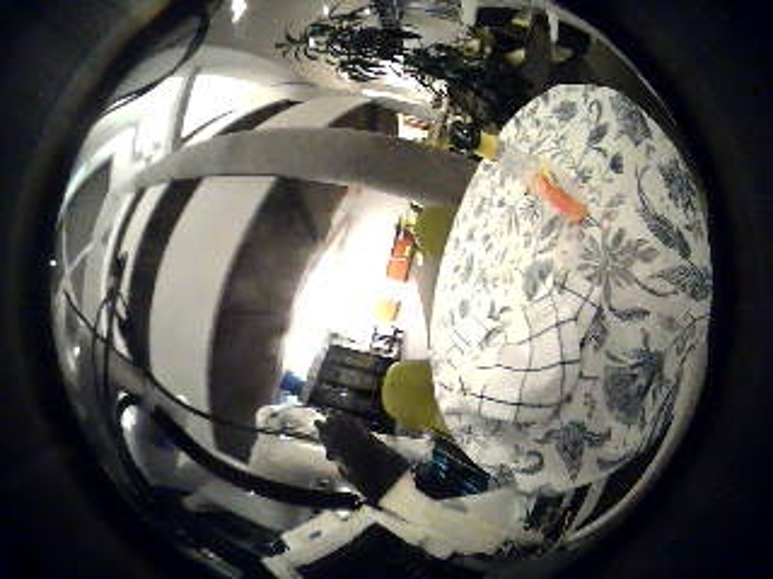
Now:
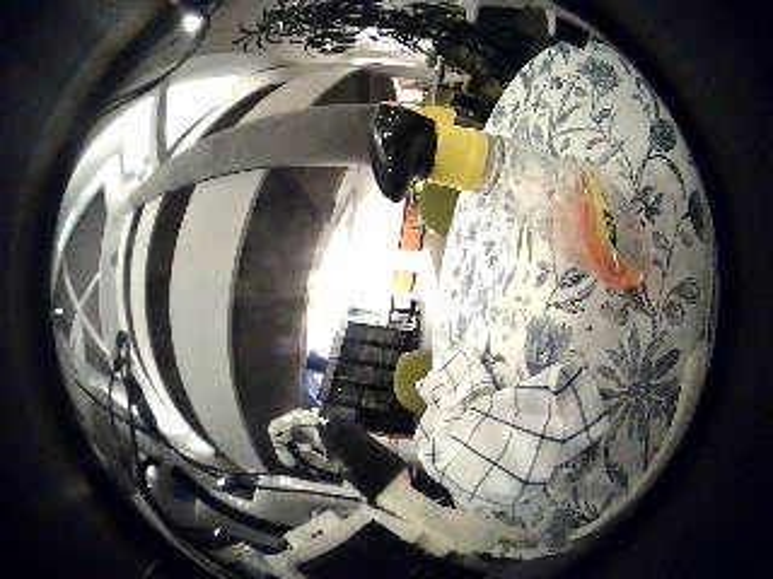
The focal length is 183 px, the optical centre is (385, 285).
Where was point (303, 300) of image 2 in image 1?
[287, 315]
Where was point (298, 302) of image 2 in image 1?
[283, 315]
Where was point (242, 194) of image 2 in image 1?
[248, 198]
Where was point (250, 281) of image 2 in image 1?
[240, 285]
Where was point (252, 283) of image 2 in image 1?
[242, 288]
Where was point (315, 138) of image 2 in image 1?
[328, 157]
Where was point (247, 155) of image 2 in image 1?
[261, 160]
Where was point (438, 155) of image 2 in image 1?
[482, 141]
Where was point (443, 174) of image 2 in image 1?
[483, 149]
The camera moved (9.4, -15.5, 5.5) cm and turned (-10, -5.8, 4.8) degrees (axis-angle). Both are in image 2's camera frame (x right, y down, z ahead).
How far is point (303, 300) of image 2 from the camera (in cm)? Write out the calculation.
Match in image 1: (287, 315)
Lens distortion: too large to triangulate
Depth by eye ~ 283.1 cm
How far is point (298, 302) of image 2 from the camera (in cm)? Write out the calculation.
Match in image 1: (283, 315)
Lens distortion: too large to triangulate
Depth by eye ~ 271.4 cm
